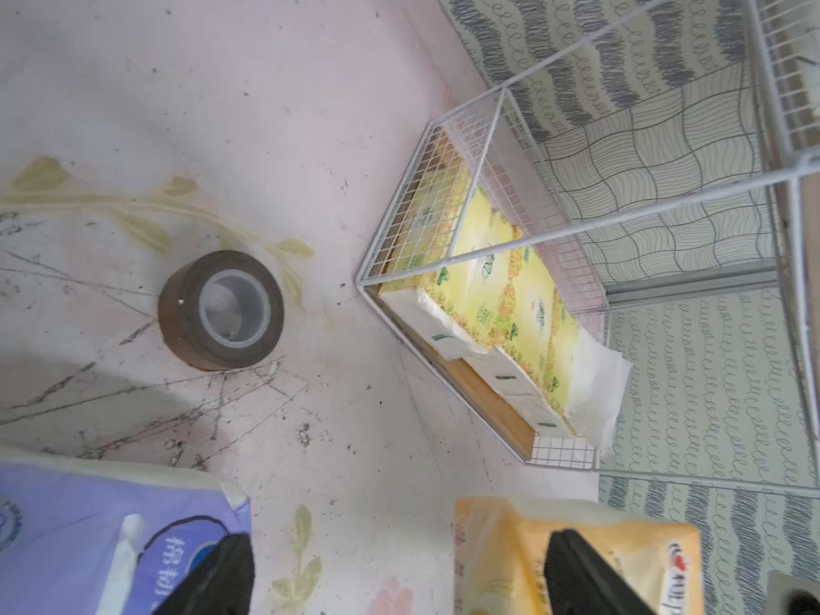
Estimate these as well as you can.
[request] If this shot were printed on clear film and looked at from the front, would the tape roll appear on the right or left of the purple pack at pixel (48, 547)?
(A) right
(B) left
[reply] (A)
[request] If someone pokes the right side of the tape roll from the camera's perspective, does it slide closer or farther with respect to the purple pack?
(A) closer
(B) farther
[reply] (A)
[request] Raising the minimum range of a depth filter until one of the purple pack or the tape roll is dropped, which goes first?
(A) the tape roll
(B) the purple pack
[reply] (B)
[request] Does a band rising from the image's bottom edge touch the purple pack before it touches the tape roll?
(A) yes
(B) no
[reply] (A)
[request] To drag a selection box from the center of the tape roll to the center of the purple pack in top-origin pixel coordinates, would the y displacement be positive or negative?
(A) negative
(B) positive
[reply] (B)
